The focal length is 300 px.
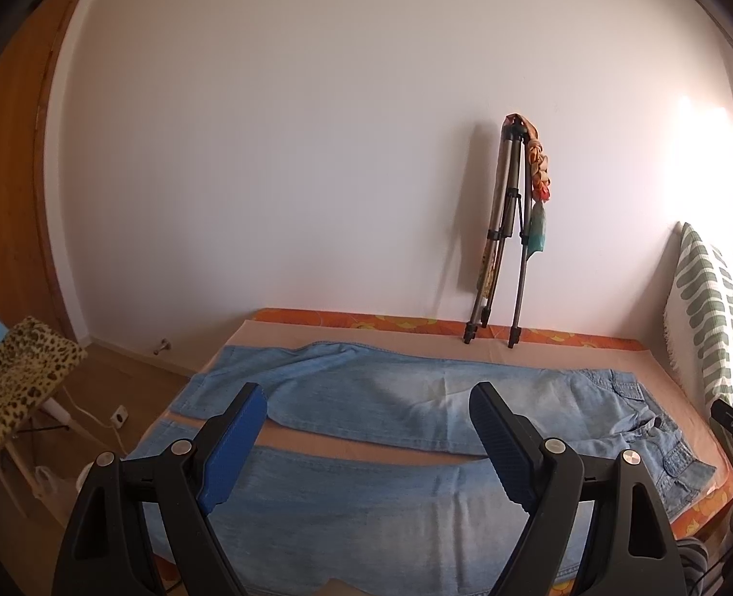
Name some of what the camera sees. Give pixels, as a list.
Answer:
- leopard-print stool (21, 375)

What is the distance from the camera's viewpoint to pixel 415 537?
0.805 ft

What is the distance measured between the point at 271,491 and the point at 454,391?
0.344m

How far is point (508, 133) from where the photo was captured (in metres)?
0.474

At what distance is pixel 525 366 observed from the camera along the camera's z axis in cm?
56.0

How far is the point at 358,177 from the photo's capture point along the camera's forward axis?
63.3cm

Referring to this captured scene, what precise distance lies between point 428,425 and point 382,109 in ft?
2.065

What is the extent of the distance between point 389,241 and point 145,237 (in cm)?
80.5

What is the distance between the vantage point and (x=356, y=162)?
24.36 inches

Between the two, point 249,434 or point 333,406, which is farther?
point 333,406

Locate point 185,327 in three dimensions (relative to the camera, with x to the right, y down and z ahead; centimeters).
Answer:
(-63.9, 9.8, 90.2)

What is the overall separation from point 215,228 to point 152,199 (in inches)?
11.11

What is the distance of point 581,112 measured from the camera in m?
0.465

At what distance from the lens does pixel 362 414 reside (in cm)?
43.8

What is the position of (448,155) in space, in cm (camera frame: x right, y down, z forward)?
(17.9, -31.5, 58.4)

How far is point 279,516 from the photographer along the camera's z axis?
260 mm

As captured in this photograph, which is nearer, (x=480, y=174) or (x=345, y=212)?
(x=480, y=174)

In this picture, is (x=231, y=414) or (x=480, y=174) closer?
(x=231, y=414)
